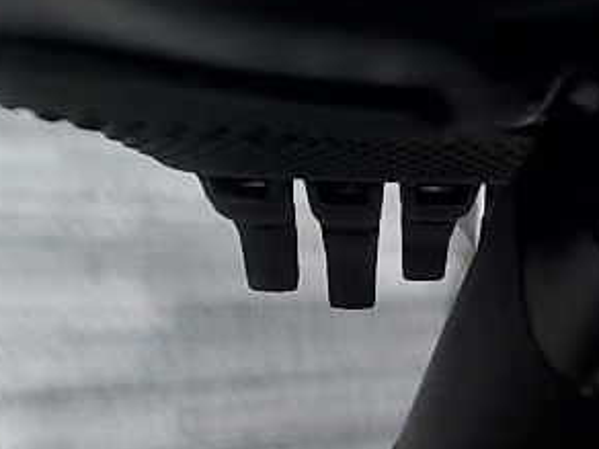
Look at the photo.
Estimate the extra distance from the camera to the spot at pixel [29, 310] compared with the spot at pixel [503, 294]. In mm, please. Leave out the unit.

528

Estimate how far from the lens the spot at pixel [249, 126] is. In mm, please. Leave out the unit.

71

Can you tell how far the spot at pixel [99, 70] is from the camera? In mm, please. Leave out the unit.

65

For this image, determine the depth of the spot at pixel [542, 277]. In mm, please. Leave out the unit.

62

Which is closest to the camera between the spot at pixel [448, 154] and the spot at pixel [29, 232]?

spot at pixel [448, 154]

